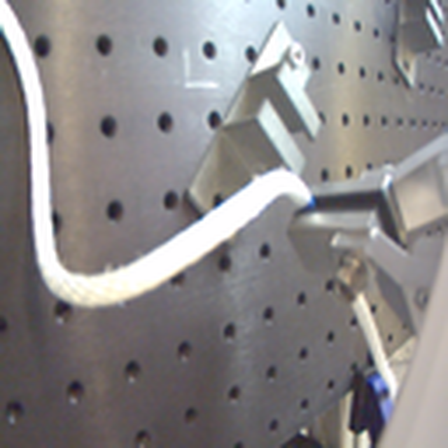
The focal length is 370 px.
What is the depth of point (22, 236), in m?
0.115
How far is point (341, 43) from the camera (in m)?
0.214
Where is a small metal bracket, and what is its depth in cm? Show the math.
Location: (271, 85)
Edges: (228, 112), (296, 148)
Size in pixels = √((296 − 228)² + (148 − 112)²) = 77 px
Actual size ≈ 3.3 cm
Depth = focal length × actual size / size in pixels = 370 × 3.3 / 77 = 15.9 cm
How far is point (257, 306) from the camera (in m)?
0.178
